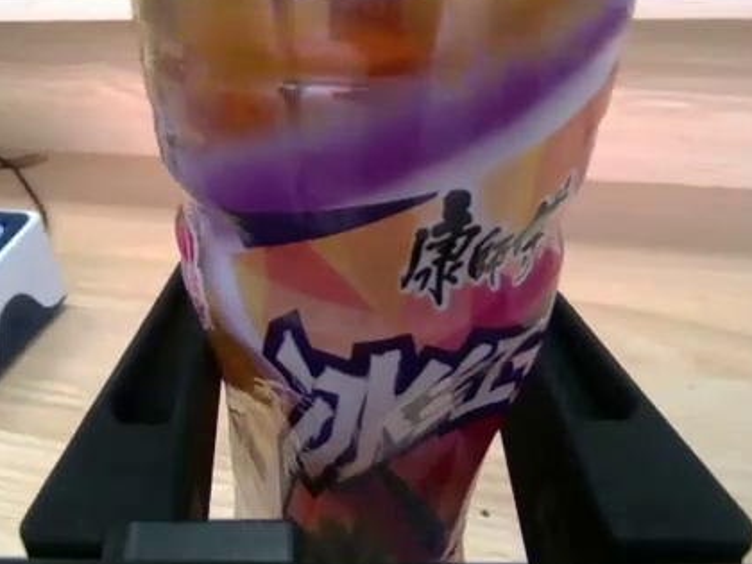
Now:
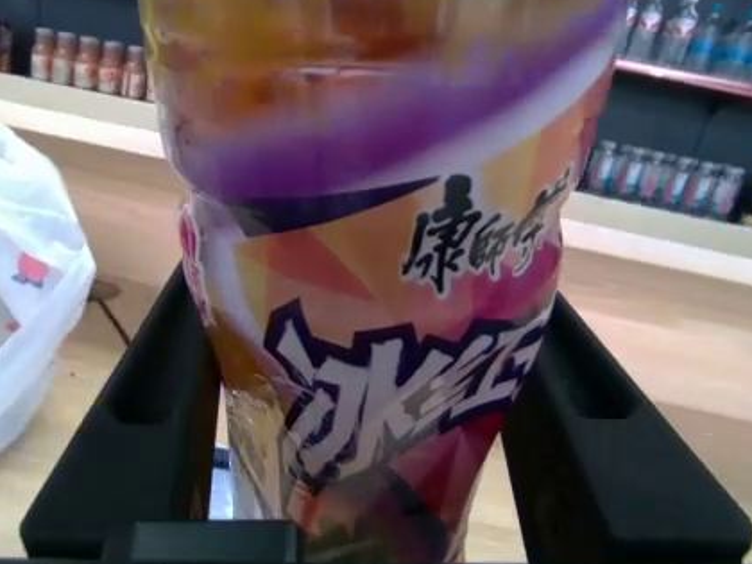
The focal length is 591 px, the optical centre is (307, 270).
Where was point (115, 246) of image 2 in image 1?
[37, 122]
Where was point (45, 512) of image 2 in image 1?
on the gripper
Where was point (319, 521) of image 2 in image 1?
moved
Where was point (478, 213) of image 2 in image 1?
on the gripper
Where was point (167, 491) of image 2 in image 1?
on the gripper
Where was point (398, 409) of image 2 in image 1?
moved
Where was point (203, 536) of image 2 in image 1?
on the gripper
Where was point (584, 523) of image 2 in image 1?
on the gripper
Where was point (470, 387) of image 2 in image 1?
on the gripper
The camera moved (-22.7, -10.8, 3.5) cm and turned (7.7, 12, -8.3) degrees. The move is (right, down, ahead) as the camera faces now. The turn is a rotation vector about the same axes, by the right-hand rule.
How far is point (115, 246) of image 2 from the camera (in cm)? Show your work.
Match in image 1: (37, 122)
Lens distortion: small
With the camera's turn undone = (37, 122) rotated by (-7.7, -12, 8.3) degrees = (-97, 141)
Disparity in x = -97 - 115 = -212 px
Pixels from centre = -97 - 307 = -404 px
Depth = (focal length · move right - pixels from centre · move ahead) / disparity = (591 · (-22.7) - (-404) · 3.5) / (-212) = (-13415.7 - (-1414)) / (-212) = -12001.7 / (-212) = 56.6 cm
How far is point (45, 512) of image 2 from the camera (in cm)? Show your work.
Match in image 1: it moves with the camera, so can't triangulate
Depth by eye ≈ 6.8 cm
